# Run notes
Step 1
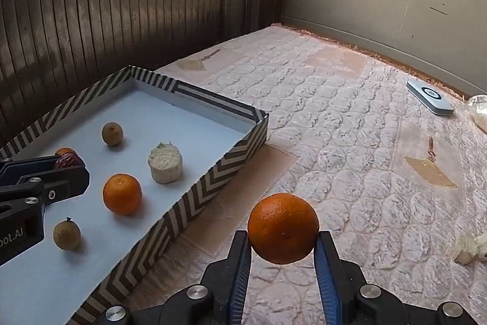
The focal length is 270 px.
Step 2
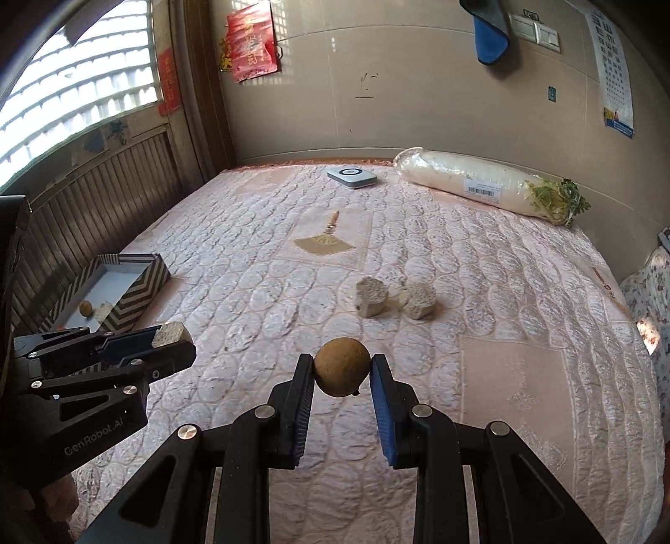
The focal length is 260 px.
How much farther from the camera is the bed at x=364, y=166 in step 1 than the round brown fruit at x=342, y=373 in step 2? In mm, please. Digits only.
176

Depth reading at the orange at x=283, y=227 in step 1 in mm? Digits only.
108

